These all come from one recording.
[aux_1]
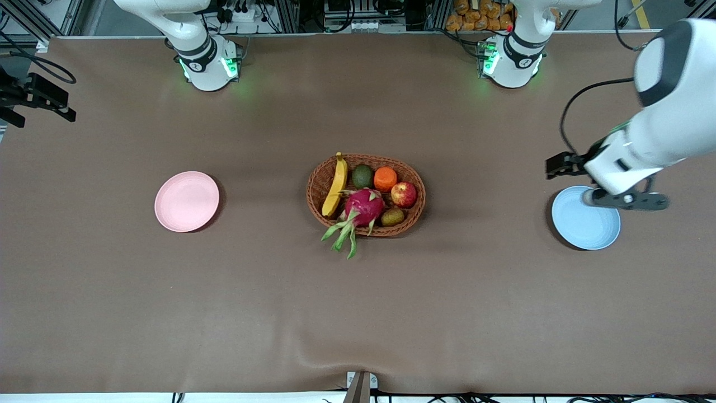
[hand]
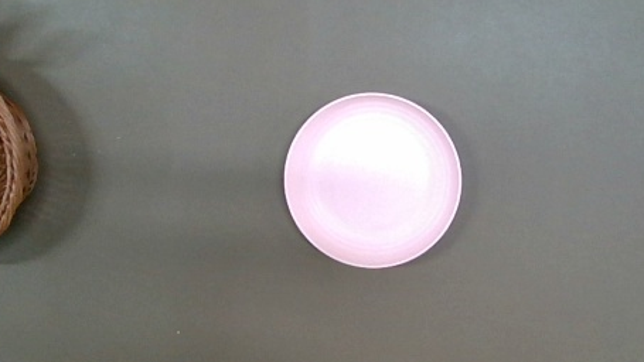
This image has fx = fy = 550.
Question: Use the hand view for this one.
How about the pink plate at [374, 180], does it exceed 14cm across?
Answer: yes

